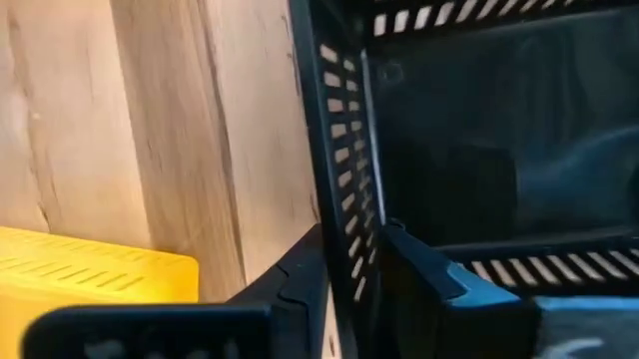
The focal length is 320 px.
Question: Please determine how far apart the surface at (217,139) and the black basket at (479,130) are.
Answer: 4.3 inches

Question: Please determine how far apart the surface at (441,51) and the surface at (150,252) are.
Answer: 6.1 inches

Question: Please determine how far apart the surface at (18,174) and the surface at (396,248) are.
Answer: 7.2 inches

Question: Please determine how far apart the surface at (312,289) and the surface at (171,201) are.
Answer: 4.4 inches

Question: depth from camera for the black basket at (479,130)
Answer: 5.0 inches

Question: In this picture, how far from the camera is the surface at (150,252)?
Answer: 5.9 inches

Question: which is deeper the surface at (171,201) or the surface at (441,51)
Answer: the surface at (171,201)

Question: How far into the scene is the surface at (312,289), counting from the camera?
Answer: 2.5 inches

